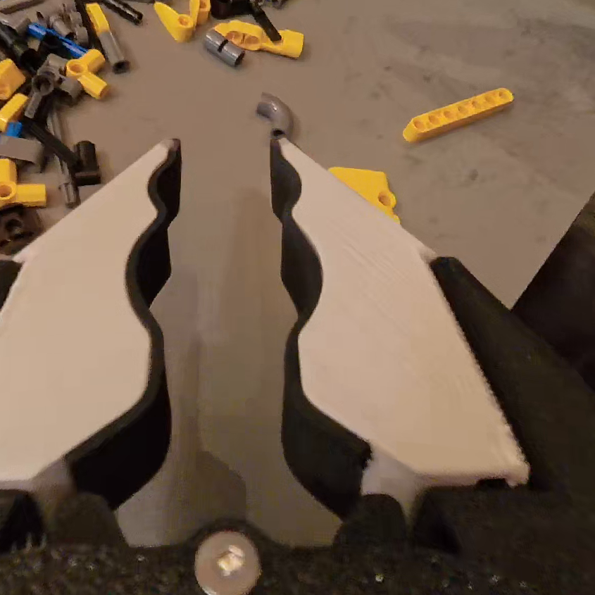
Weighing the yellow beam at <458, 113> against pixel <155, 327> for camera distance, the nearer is pixel <155, 327>.
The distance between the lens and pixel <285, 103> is 215 mm.
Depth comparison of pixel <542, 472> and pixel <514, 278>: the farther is pixel <514, 278>.
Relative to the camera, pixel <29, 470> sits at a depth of 65 mm.
